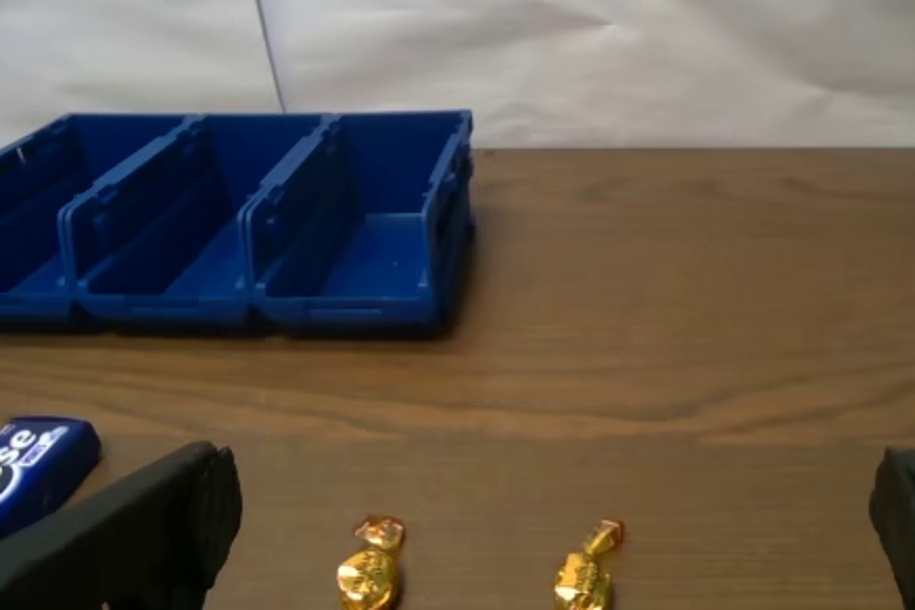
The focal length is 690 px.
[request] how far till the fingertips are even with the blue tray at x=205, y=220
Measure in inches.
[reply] about 13 in
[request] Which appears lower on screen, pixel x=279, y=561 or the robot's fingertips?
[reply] pixel x=279, y=561
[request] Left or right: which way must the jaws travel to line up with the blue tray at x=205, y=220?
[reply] left
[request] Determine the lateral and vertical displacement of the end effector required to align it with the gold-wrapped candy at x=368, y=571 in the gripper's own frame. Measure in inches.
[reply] 3 in to the left / 6 in down
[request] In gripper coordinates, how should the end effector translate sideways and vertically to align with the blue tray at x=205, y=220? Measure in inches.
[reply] 10 in to the left / 5 in down
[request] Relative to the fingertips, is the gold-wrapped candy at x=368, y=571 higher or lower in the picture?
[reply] lower
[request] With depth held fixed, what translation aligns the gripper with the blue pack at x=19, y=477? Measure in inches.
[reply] 9 in to the left / 5 in down
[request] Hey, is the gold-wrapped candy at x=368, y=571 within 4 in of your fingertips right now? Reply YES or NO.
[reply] NO
